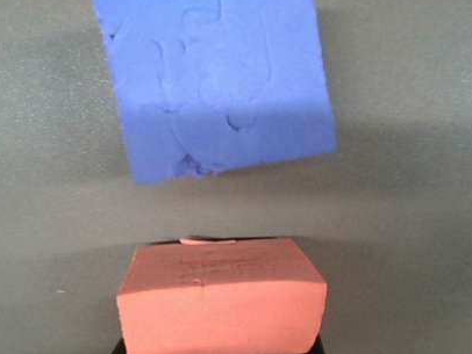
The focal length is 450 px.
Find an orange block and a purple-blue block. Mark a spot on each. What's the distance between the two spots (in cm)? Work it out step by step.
Orange block: pixel (220, 317), depth ≈ 13.0 cm
Purple-blue block: pixel (213, 42), depth ≈ 12.8 cm
Offset in the image plane ≈ 7.9 cm
Depth offset = 13.0 - 12.8 = 0.2 cm
Distance = sqrt(offset in the image plane^2 + depth offset^2) = sqrt(7.9^2 + 0.2^2) = 7.9 cm
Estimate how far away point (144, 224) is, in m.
0.19
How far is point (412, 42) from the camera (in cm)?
19.0
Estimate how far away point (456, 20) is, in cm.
18.9
